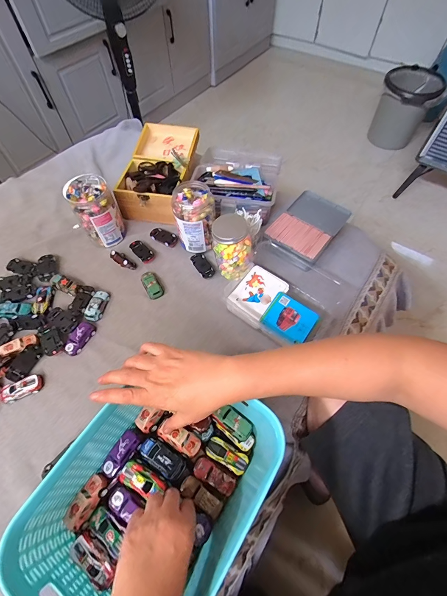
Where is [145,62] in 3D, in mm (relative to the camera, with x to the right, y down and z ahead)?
(-395, -1198, 1440)

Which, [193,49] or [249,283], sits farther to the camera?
[193,49]

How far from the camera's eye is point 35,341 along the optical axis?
514 mm

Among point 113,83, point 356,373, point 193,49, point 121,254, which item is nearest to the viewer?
point 356,373

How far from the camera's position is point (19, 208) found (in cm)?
69.7

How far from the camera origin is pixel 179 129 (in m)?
0.715

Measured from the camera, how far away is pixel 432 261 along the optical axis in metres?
1.303

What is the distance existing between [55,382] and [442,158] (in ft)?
4.908

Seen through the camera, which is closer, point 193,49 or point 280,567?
point 280,567

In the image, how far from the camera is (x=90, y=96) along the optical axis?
54.04 inches

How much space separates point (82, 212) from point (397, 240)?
1.332 m

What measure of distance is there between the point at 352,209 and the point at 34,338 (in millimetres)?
1382

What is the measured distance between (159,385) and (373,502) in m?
0.353

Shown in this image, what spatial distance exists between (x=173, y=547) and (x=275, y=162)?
0.779 metres

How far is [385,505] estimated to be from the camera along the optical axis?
395 mm

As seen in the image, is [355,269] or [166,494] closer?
[166,494]

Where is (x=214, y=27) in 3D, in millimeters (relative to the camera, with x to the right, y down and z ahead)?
(-54, -1605, 1684)

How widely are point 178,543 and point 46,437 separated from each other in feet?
0.970

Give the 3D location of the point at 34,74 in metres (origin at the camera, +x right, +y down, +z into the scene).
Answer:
(-0.727, -0.857, 1.089)

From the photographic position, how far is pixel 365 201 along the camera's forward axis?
138.9 centimetres

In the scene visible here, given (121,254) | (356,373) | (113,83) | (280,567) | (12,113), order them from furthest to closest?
1. (113,83)
2. (12,113)
3. (280,567)
4. (121,254)
5. (356,373)

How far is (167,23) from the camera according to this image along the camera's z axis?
1.424m

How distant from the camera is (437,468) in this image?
1.348ft
